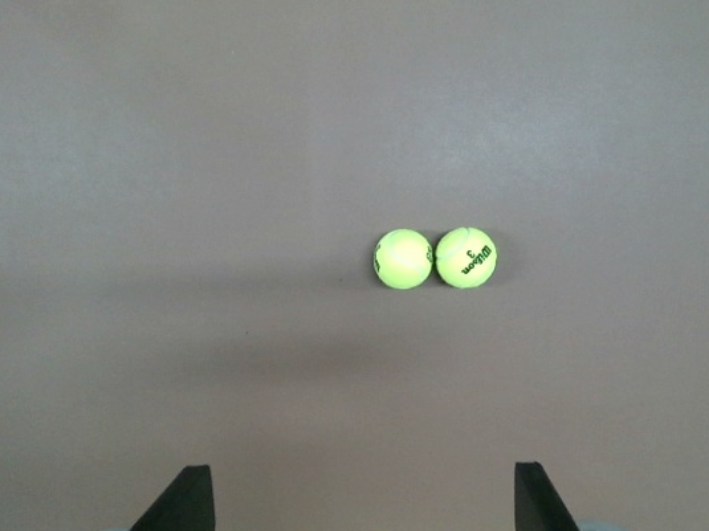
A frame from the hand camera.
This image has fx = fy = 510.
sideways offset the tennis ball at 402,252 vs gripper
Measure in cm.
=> right 2 cm
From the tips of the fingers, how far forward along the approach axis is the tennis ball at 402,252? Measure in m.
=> 0.40 m
